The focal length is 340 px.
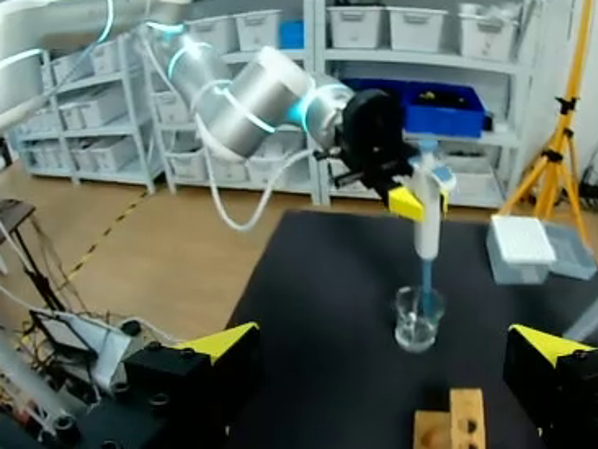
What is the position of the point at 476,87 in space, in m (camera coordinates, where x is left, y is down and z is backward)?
(-1.132, -0.918, -1.925)

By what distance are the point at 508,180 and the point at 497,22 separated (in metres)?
0.986

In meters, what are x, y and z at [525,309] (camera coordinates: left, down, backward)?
(-0.369, 0.151, -0.474)

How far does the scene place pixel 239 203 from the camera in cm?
230.6

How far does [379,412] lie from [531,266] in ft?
1.192

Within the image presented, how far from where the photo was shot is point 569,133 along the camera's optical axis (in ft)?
4.667

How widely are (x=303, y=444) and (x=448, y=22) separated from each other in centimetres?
198.5

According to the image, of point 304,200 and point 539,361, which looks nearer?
point 539,361

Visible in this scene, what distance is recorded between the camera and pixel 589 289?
464 mm

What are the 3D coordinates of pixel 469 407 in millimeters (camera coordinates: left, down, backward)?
(-168, 200, -297)

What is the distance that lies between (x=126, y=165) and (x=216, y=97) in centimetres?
272.9

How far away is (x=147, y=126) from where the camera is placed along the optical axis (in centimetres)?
251.2

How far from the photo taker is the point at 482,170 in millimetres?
1926

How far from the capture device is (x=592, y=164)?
1.824m

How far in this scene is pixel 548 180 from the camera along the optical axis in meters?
1.479

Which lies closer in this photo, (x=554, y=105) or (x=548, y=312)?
(x=548, y=312)

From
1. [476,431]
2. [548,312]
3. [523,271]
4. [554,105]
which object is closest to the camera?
[476,431]

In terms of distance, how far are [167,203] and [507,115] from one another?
2.439 m

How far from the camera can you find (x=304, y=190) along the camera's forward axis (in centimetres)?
220.6

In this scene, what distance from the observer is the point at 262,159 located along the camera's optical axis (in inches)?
81.44

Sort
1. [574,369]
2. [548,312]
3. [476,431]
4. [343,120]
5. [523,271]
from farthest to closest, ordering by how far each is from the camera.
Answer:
1. [523,271]
2. [548,312]
3. [343,120]
4. [476,431]
5. [574,369]

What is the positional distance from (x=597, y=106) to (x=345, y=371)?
2466 mm

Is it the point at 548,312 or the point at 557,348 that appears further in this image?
the point at 548,312
